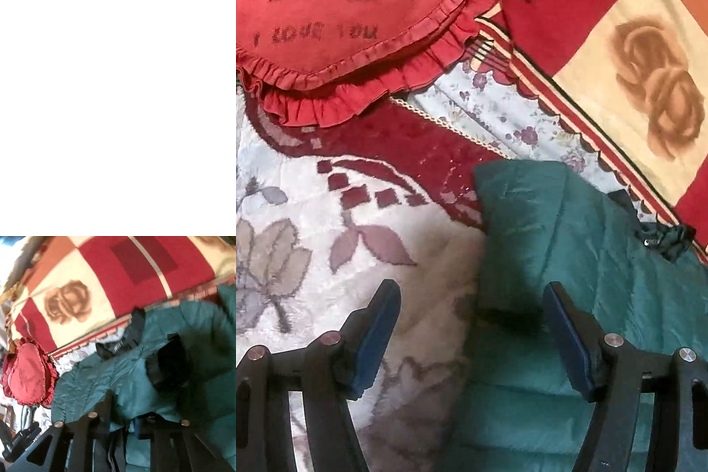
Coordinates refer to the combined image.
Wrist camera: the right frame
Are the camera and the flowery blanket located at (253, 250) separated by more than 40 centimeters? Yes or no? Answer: No
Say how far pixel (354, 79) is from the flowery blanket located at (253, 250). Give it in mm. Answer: It comes to 213 millimeters.
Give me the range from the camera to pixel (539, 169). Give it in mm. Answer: Roughly 266 millimeters.
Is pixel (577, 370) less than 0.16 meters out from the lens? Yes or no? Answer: Yes
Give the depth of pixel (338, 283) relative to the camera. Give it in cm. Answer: I'd say 19.7 centimeters.
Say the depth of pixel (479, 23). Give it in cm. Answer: About 26.7 centimeters from the camera.
